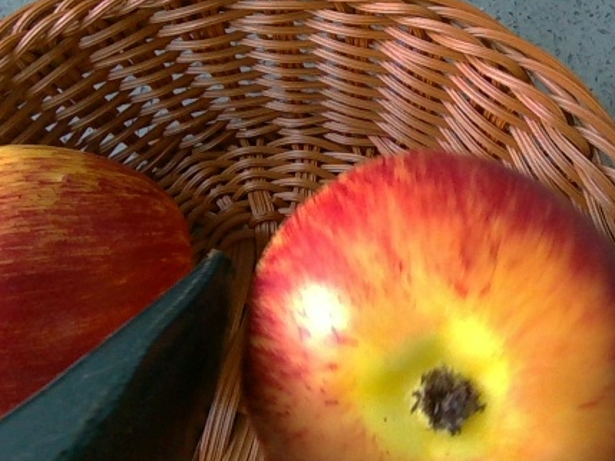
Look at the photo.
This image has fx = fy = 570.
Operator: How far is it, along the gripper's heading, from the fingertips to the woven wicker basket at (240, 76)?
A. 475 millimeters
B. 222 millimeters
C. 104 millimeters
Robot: C
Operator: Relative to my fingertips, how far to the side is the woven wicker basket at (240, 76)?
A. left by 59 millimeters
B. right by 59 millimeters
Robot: A
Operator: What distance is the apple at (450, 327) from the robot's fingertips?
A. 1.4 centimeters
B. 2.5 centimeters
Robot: B
